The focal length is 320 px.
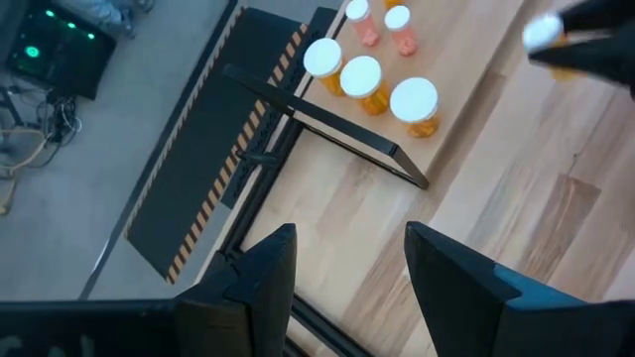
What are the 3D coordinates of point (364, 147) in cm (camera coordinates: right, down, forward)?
(5.4, -4.2, 39.4)

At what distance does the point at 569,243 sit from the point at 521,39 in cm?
24.3

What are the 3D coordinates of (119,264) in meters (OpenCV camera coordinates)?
(-1.158, 0.475, 1.834)

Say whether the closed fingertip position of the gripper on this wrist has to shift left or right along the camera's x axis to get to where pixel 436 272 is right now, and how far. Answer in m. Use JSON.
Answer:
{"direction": "right", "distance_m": 0.020}

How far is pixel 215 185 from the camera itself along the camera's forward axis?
1613mm

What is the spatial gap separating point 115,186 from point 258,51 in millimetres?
1222

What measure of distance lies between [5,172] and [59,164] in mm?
504

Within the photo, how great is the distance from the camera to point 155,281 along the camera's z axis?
5.563 feet

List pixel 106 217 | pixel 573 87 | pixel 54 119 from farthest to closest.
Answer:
pixel 54 119 > pixel 106 217 > pixel 573 87

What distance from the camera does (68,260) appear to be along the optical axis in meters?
2.031

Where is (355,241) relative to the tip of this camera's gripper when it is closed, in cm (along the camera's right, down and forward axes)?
(3.6, 6.0, 31.5)

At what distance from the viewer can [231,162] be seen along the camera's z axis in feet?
5.236

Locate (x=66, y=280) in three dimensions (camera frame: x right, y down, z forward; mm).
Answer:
(-1600, 621, 2004)

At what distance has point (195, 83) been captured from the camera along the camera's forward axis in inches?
71.65

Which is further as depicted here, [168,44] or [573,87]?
[168,44]

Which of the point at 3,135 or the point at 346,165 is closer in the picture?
the point at 346,165

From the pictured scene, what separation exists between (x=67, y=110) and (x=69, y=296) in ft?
4.320

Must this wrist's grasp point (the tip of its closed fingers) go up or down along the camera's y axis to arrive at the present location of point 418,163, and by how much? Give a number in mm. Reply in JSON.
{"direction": "up", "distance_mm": 40}

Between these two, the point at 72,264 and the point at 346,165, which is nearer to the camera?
the point at 346,165

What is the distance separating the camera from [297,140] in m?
0.489

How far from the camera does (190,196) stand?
1677 mm

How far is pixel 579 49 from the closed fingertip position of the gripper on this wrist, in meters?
0.254

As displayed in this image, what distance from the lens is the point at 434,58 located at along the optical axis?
1.245 feet

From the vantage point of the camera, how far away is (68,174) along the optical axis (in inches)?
86.32

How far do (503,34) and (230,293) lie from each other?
0.408m

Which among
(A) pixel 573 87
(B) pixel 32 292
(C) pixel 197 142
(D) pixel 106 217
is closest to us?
(A) pixel 573 87

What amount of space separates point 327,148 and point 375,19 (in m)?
0.182
